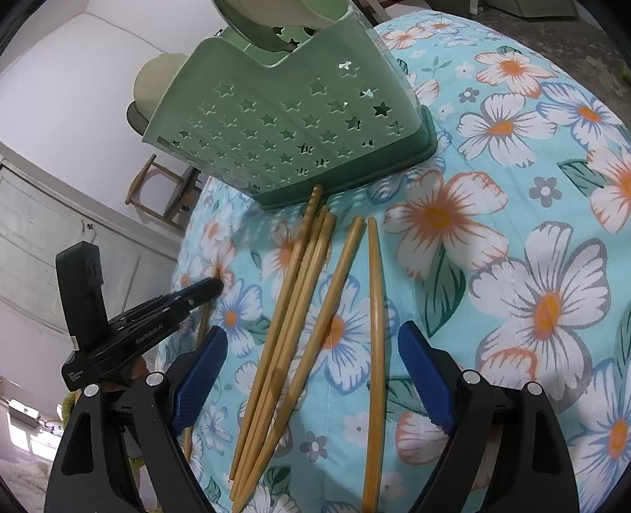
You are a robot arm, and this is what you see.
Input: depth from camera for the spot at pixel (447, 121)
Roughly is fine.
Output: 14 cm
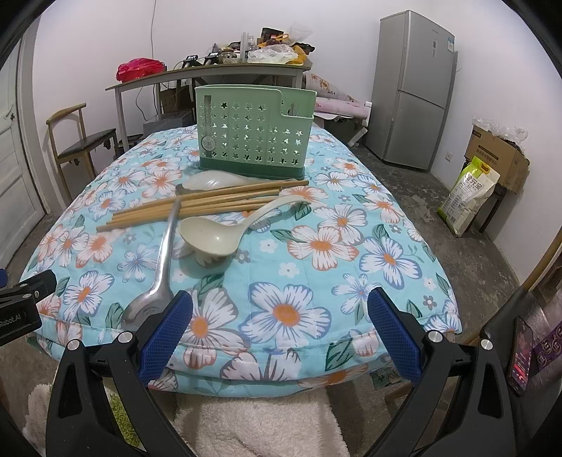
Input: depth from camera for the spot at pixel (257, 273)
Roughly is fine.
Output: 19 cm
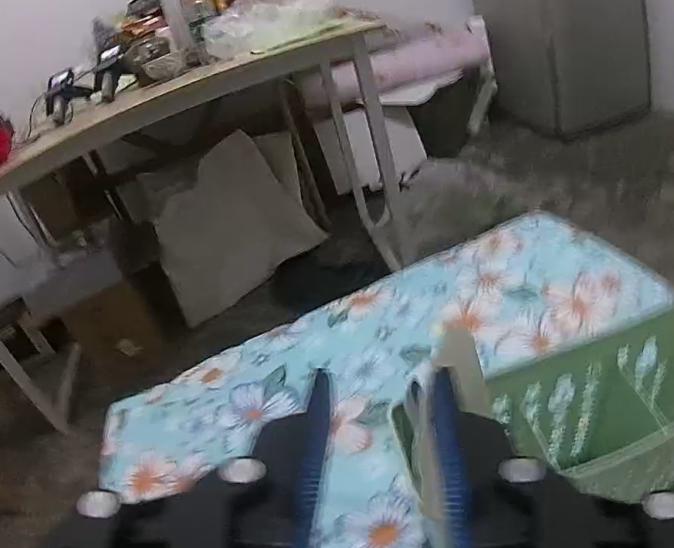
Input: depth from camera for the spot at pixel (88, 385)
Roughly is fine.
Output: 132 cm
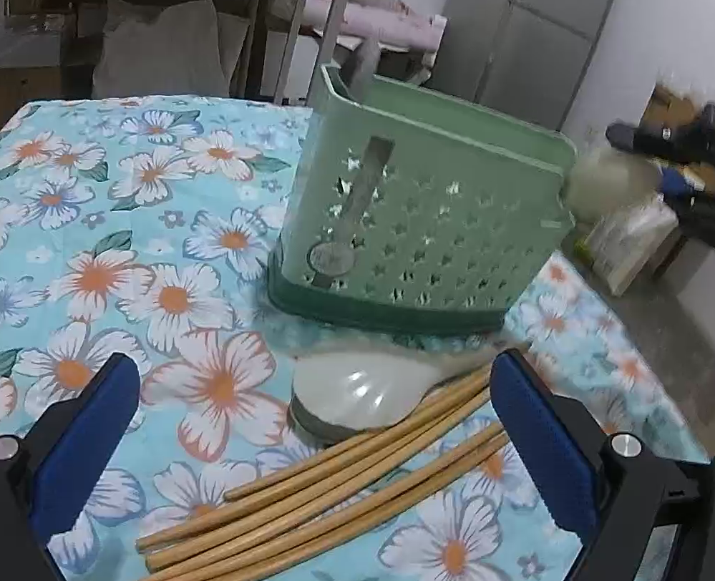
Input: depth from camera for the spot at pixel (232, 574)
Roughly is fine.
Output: 15 cm
